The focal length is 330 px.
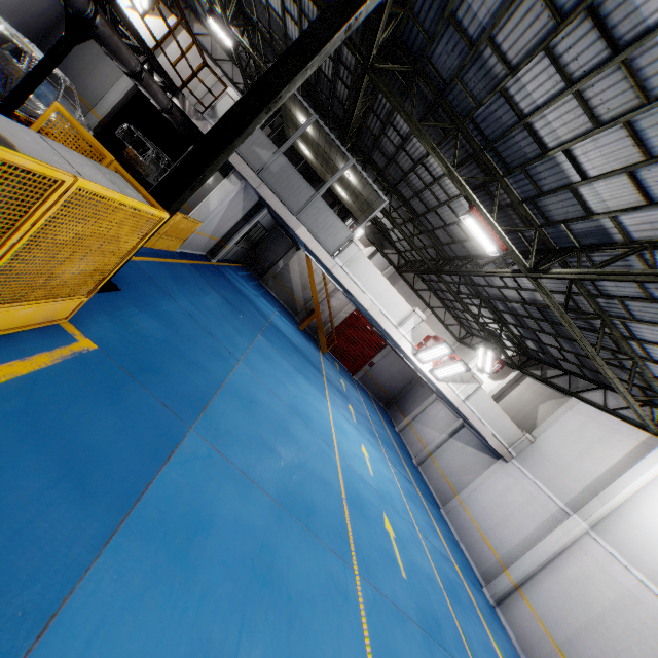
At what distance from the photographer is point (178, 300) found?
908 centimetres

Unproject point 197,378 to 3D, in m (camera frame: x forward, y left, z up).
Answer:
(6.77, 2.70, -1.03)

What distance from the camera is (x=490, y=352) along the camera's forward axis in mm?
20109

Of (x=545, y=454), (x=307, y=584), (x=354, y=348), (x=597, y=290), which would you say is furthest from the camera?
(x=354, y=348)

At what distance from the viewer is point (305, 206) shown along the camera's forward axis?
40.5 ft

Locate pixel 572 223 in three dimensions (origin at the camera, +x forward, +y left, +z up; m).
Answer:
(8.83, -6.52, 2.83)

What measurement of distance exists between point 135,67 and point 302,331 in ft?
53.7

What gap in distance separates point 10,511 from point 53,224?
2.54 meters

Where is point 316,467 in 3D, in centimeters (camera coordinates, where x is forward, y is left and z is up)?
(812, 32, -342)

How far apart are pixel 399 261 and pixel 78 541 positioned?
24367mm

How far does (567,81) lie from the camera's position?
616cm

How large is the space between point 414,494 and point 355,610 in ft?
31.5

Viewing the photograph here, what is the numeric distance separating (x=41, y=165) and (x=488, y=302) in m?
19.0

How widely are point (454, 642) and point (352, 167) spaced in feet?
46.7

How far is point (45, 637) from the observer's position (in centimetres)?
236

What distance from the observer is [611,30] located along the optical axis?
16.9ft

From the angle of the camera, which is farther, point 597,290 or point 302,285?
point 302,285

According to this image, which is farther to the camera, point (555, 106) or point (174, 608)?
point (555, 106)

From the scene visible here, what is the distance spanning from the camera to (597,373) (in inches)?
547

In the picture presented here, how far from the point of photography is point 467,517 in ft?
46.8

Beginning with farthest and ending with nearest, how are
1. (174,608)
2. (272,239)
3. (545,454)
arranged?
(272,239), (545,454), (174,608)

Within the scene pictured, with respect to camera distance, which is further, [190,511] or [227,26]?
[227,26]

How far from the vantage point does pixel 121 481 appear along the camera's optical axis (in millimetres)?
3727
